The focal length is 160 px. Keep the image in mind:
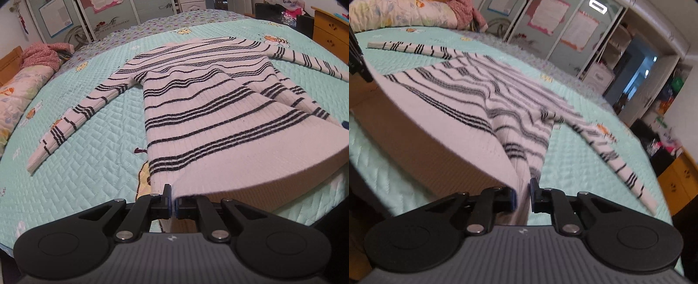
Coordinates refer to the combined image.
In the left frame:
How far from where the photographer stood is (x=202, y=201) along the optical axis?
0.309ft

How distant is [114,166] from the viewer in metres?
0.24

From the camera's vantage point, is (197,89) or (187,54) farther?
(187,54)

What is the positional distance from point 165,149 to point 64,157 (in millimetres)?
229

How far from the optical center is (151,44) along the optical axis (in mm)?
614

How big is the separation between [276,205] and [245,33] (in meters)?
0.71

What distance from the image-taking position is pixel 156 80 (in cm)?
33.3

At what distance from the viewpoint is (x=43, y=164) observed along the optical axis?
0.30m

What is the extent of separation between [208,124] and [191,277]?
0.21 meters

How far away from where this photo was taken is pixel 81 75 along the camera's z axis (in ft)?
1.99

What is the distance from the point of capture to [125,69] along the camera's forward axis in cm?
44.6

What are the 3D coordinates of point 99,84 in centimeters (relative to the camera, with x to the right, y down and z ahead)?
(-21.1, -18.6, 41.7)

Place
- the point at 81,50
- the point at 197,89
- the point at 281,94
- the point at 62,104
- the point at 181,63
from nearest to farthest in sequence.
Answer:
the point at 281,94 < the point at 197,89 < the point at 181,63 < the point at 62,104 < the point at 81,50

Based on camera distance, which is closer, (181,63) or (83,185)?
(83,185)

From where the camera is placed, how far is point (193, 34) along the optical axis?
1.971 feet

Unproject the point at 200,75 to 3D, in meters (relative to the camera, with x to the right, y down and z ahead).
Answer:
(0.062, -0.154, 0.316)

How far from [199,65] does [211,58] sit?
2.19 inches
